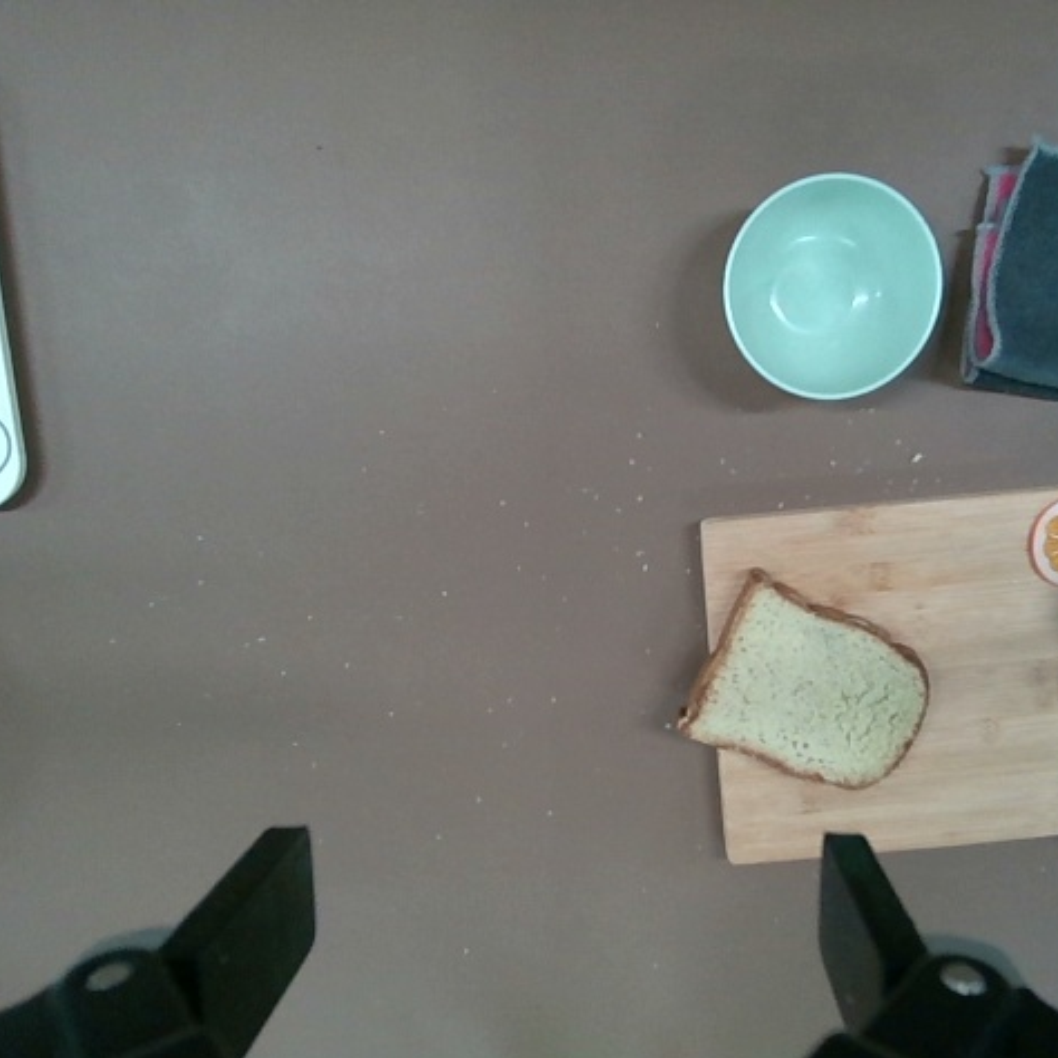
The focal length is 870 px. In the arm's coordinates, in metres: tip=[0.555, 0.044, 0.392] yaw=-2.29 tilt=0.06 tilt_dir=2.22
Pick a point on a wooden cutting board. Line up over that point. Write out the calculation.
Wooden cutting board: at (936, 570)
Spot straight below the gripper: (617, 524)
Error right in the image ≈ 0.201 m
Error up in the image ≈ -0.030 m
Image right, in the arm's axes = (cos(yaw), sin(yaw)) = (cos(-2.29), sin(-2.29)) = (-0.659, -0.752)
Image up, in the arm's axes = (-sin(yaw), cos(yaw)) = (0.752, -0.659)
Move = error right × image right + error up × image up = 0.201 × (-0.659, -0.752) + (-0.030) × (0.752, -0.659) = (-0.155, -0.131) m
New position = tip + move = (0.555, 0.044) + (-0.155, -0.131) = (0.400, -0.087) m
Distance to move = √((-0.155)² + (-0.131)²) = 0.203 m
Lined up already (within 0.02 m)? 0.203 ≥ 0.02, so no
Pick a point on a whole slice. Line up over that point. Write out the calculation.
Whole slice: at (809, 690)
Spot straight below the gripper: (617, 524)
Error right in the image ≈ 0.119 m
Error up in the image ≈ -0.103 m
Image right, in the arm's axes = (cos(yaw), sin(yaw)) = (cos(-2.29), sin(-2.29)) = (-0.659, -0.752)
Image up, in the arm's axes = (-sin(yaw), cos(yaw)) = (0.752, -0.659)
Move = error right × image right + error up × image up = 0.119 × (-0.659, -0.752) + (-0.103) × (0.752, -0.659) = (-0.156, -0.022) m
New position = tip + move = (0.555, 0.044) + (-0.156, -0.022) = (0.399, 0.022) m
Distance to move = √((-0.156)² + (-0.022)²) = 0.158 m
Lined up already (within 0.02 m)? 0.158 ≥ 0.02, so no
